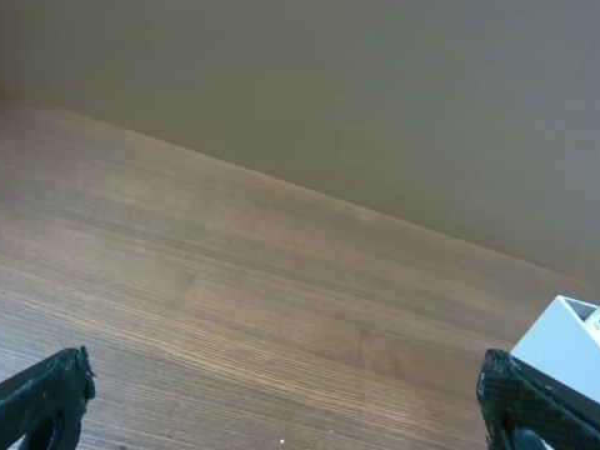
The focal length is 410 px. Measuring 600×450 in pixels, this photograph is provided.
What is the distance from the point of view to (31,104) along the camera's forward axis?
58.2 centimetres

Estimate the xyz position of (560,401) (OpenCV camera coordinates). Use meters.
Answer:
(0.044, 0.030, 0.070)

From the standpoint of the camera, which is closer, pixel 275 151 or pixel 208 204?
pixel 208 204

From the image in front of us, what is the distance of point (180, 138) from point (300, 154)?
18.6cm

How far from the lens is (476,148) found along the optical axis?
590 millimetres

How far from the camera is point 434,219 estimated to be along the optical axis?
2.129ft

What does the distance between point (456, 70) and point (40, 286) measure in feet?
1.766

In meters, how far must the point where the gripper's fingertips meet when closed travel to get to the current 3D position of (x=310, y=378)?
0.241

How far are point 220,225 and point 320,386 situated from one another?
0.224 meters

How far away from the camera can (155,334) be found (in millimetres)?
306

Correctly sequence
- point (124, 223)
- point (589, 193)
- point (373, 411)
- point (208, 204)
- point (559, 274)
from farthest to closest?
point (559, 274) > point (589, 193) > point (208, 204) > point (124, 223) > point (373, 411)

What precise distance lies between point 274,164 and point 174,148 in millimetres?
153

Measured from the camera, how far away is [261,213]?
0.521 metres

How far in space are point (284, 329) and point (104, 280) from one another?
0.523 feet

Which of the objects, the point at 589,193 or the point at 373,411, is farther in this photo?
the point at 589,193

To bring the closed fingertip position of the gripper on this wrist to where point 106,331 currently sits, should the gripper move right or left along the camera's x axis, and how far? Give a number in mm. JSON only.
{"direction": "left", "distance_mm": 139}

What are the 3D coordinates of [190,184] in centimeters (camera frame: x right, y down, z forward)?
(-14.4, -5.3, 52.7)

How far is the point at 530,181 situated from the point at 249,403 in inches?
20.92

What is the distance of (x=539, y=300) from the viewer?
1.829 ft

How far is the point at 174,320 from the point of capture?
324 mm

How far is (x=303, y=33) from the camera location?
53.7 centimetres

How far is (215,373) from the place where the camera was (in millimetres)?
295

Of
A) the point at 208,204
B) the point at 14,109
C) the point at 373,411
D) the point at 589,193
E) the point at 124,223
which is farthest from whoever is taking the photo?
the point at 589,193

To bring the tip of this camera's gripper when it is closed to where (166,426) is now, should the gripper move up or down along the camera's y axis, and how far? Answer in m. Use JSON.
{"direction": "down", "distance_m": 0.093}

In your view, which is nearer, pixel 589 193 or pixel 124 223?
pixel 124 223

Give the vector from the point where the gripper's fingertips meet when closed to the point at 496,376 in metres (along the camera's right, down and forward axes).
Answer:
(0.047, -0.001, -0.006)

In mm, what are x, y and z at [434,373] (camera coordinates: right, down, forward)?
(121, 134, 370)
